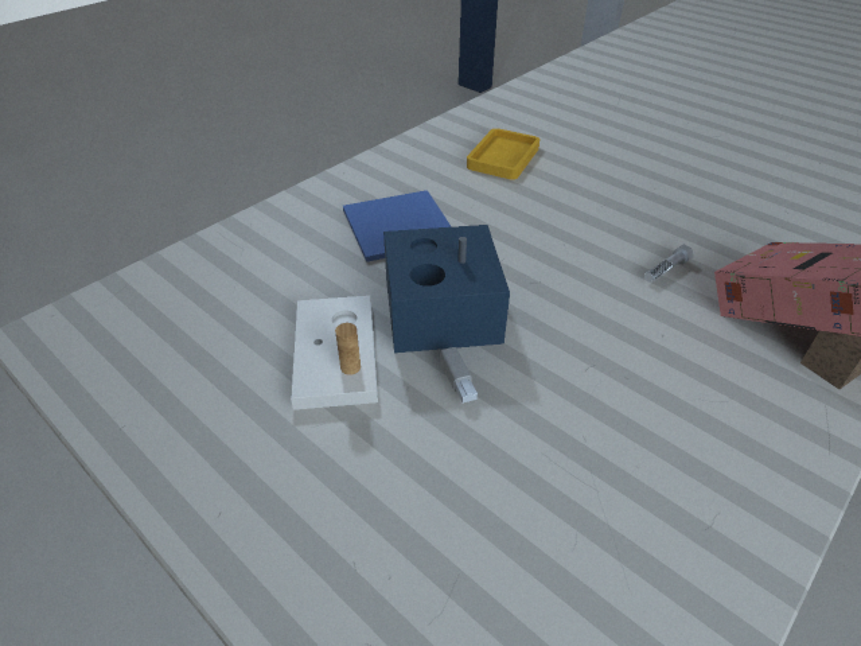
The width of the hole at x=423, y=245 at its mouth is 2.2 cm.
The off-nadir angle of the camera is 47 deg.
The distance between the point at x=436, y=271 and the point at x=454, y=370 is 8.5 cm.
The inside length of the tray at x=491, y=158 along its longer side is 8.0 cm.
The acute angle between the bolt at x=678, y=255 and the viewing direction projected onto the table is 50 deg.
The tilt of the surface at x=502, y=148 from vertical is 90 deg.
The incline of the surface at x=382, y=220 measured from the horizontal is 0 deg.
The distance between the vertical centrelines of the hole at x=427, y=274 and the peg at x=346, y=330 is 8.4 cm.
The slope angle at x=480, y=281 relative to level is 0 deg.
